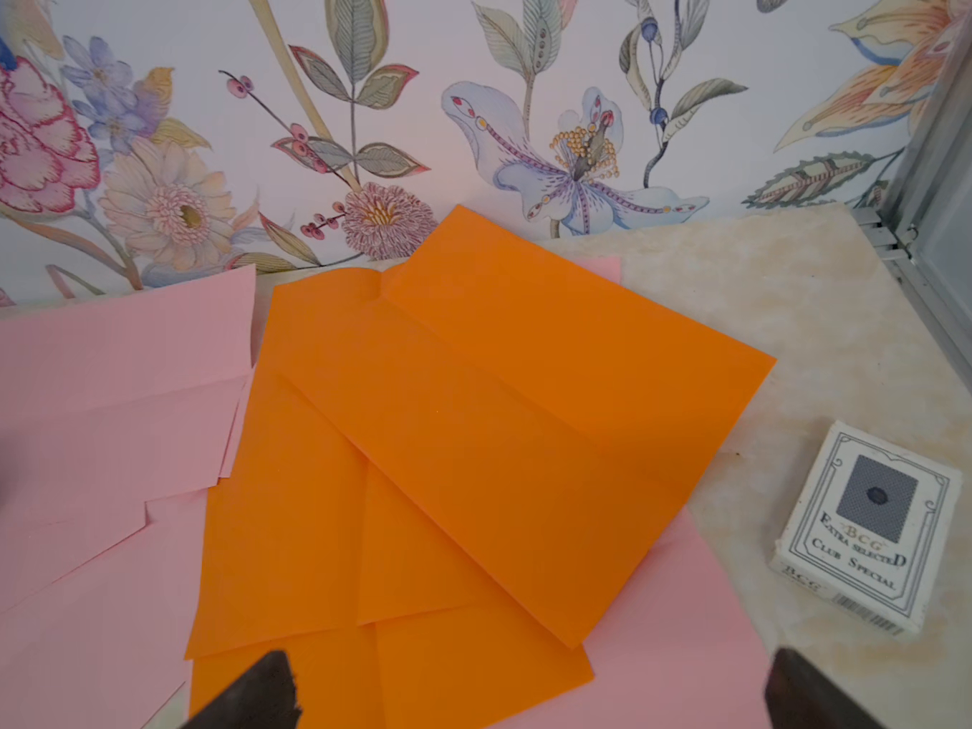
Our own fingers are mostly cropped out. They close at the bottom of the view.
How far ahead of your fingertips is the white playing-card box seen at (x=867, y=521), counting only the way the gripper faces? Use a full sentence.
For the fingertips to be even with the white playing-card box seen at (x=867, y=521), the arm must advance 14.0 cm.

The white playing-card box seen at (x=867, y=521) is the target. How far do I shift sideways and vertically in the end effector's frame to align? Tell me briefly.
Move the gripper 17.6 cm right and 7.2 cm down.

